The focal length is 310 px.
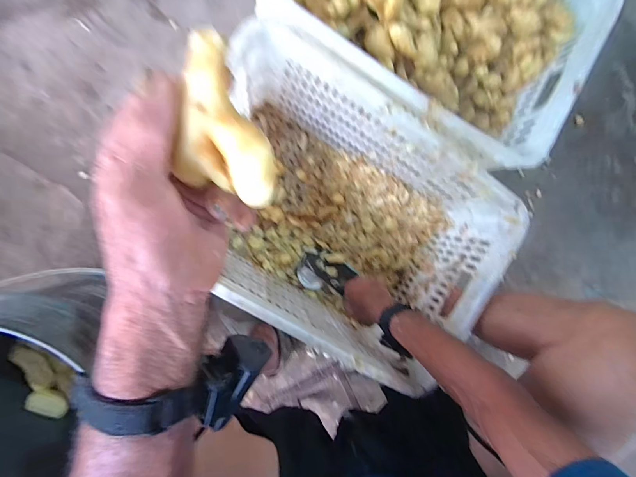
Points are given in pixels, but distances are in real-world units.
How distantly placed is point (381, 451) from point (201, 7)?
883 mm

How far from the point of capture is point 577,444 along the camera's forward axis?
288 millimetres

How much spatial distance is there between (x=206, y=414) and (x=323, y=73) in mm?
448

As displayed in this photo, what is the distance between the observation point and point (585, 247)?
92.7 cm

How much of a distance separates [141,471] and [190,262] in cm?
14.2

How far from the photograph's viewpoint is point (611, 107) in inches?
34.44

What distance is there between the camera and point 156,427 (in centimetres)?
19.5

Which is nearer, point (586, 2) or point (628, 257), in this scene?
point (586, 2)

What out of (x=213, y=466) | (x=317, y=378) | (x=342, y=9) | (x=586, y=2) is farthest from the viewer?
(x=317, y=378)

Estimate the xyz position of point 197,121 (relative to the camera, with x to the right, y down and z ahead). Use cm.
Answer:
(-6.2, -6.1, 16.1)

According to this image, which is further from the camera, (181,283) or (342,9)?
(342,9)

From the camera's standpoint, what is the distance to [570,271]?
0.941m

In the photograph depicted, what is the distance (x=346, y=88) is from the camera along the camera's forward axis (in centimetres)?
46.4

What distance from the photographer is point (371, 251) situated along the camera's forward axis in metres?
0.727

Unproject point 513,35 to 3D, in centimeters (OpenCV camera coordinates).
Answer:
(35.4, -36.8, 56.4)

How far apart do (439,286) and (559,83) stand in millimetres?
408

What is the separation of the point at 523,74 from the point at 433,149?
0.992ft

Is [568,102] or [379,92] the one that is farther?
[568,102]

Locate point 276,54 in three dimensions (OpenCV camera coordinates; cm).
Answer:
(-6.3, -28.1, 47.1)

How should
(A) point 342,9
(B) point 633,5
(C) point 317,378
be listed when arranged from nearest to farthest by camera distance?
(A) point 342,9
(C) point 317,378
(B) point 633,5

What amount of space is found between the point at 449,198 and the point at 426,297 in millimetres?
201

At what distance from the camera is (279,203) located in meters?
0.692

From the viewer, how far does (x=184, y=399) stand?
0.670 ft
